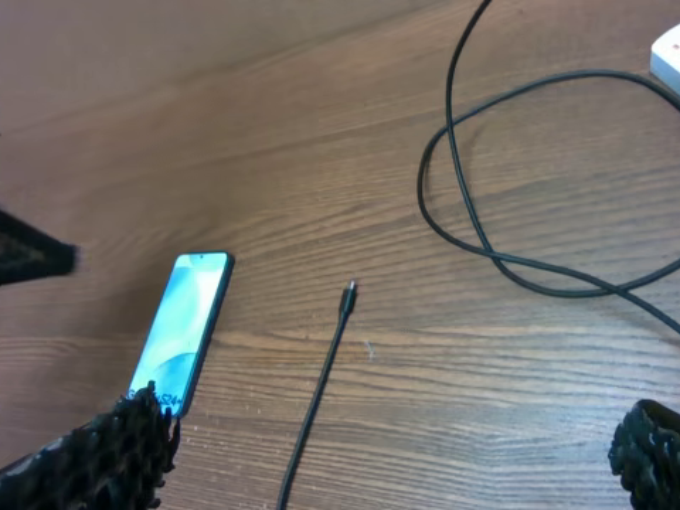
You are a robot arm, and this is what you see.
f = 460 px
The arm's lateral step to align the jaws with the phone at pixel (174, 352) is 21.6 cm to the left.
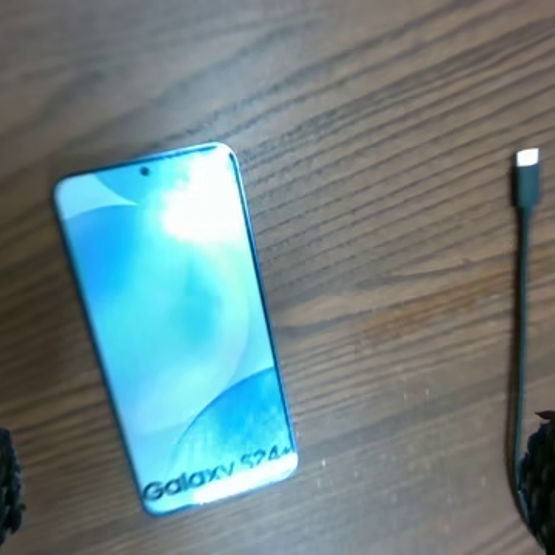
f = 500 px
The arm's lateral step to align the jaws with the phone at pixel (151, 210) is 4.2 cm to the left.
